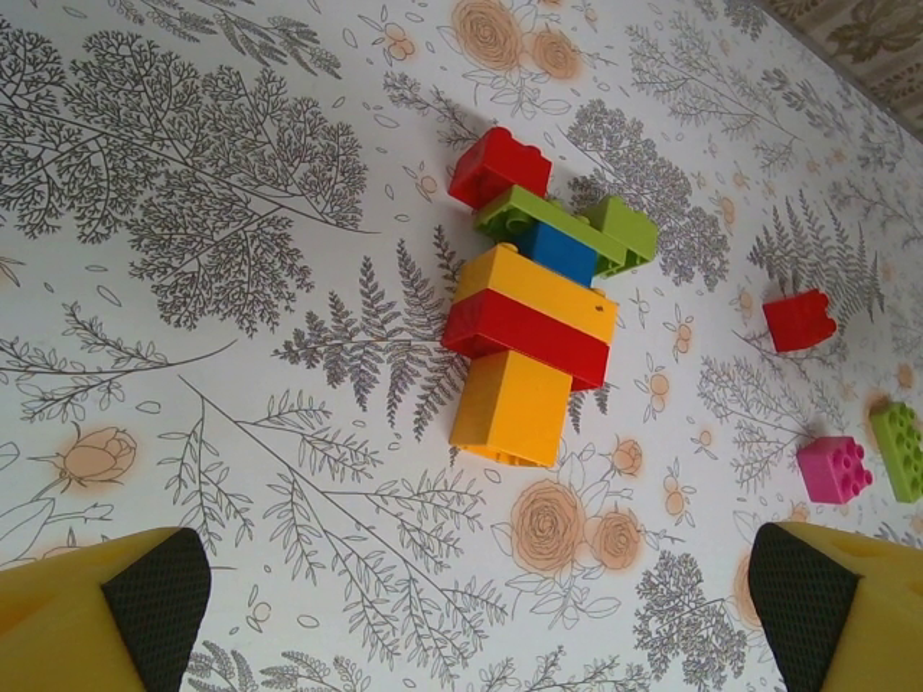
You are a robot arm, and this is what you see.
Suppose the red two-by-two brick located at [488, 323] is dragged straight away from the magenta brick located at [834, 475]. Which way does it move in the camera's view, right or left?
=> left
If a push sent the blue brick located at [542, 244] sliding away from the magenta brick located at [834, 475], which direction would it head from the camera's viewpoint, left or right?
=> left
